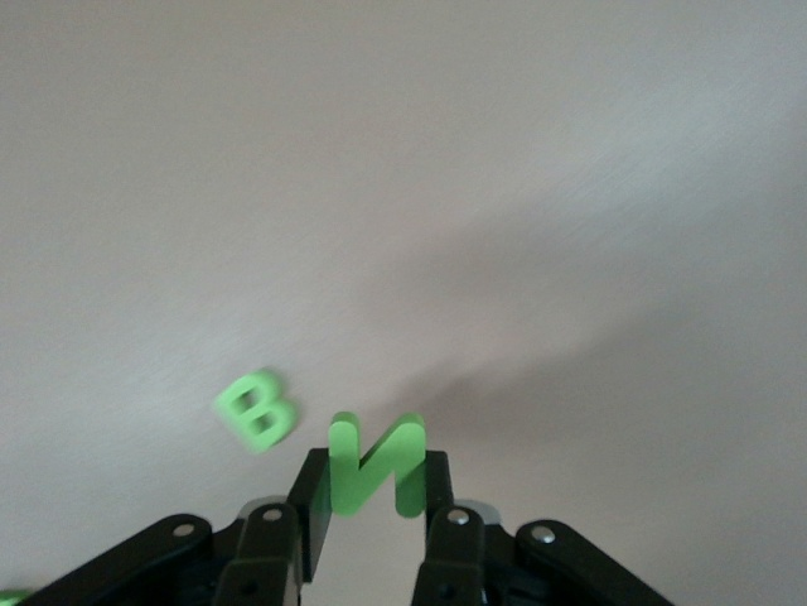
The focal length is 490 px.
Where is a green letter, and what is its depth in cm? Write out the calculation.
Position in the image: (399, 453)
Edges: (331, 464), (423, 466)
Span in the image = √((423 − 331)² + (466 − 464)²) = 92 px
True span ≈ 2.8 cm
Distance from the camera = focal length × true span ÷ span in the image = 490 × 2.8 ÷ 92 = 14.9 cm
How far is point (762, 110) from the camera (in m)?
0.205
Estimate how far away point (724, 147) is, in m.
0.206
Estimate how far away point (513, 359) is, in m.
0.209
